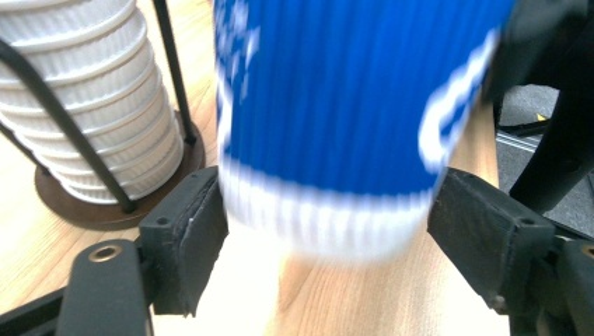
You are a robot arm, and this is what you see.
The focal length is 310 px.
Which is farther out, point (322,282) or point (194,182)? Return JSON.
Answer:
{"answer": "point (322,282)"}
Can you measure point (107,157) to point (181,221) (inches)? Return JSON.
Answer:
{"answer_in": 4.5}
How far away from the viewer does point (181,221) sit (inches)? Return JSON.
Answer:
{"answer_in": 2.8}
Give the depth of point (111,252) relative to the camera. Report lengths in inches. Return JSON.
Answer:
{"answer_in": 2.6}
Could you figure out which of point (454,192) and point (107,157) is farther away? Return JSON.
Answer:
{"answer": "point (107,157)"}
